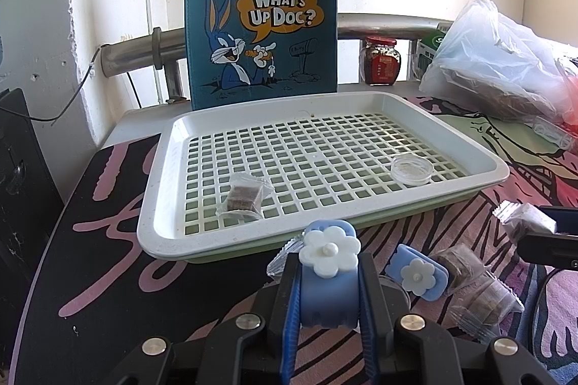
**If the white flower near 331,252 were pushed to the white slotted tray near 325,152, would it move closer to the viewer or farther from the viewer?**
farther

**Is the white flower wider than a width of 4 cm? Write 1 for yes and 0 for no.**
0

**From what you can see on screen, is the white slotted tray near 325,152 up or down from the white flower?**
up

